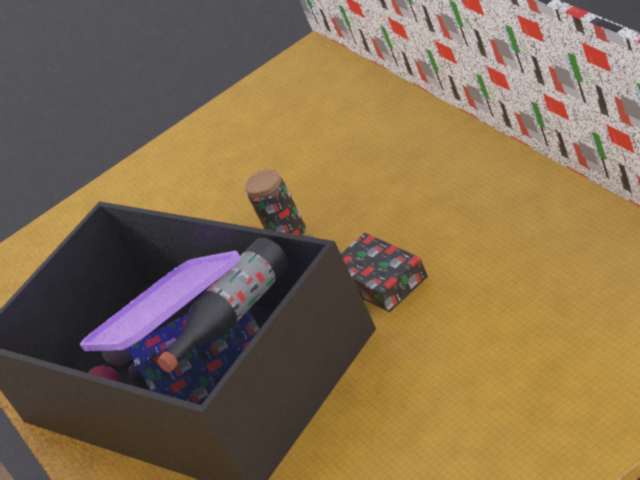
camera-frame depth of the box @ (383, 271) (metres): 2.59
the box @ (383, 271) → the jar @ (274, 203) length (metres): 0.30
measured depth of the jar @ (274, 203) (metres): 2.77
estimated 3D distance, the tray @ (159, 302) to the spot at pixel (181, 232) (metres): 0.19
